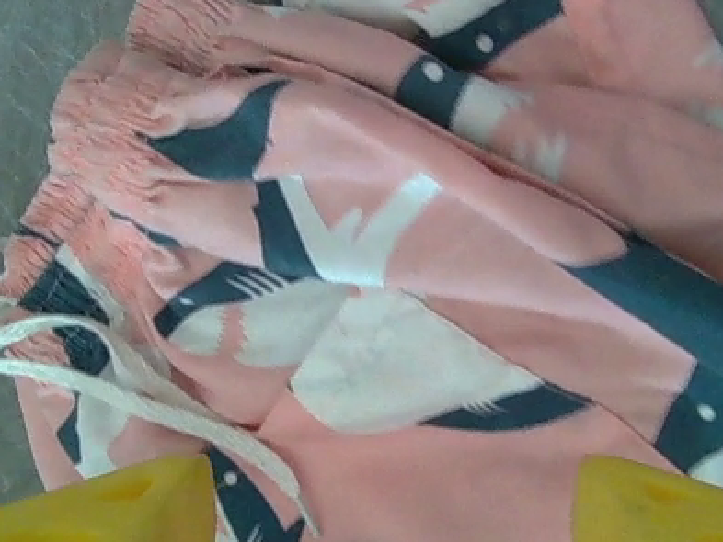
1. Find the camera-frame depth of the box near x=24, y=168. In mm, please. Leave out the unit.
Not in this picture.
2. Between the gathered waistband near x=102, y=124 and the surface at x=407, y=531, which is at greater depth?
surface at x=407, y=531
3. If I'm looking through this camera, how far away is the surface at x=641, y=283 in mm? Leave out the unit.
135
